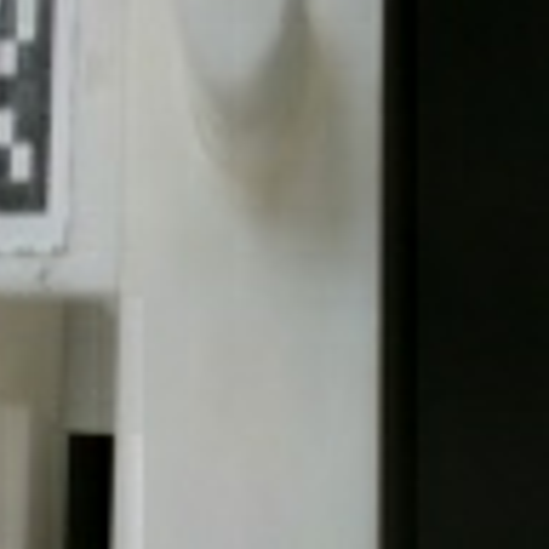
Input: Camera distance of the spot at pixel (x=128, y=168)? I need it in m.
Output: Around 0.106 m.
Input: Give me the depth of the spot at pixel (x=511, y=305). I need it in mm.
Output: Around 209 mm.
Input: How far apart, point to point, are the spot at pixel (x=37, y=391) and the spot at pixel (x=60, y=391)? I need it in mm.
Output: Around 14 mm.
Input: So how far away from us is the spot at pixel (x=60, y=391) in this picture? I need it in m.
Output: Around 0.209 m.
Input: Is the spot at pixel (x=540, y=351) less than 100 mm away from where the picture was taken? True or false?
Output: False.
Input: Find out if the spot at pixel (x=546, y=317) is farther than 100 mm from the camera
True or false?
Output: True.
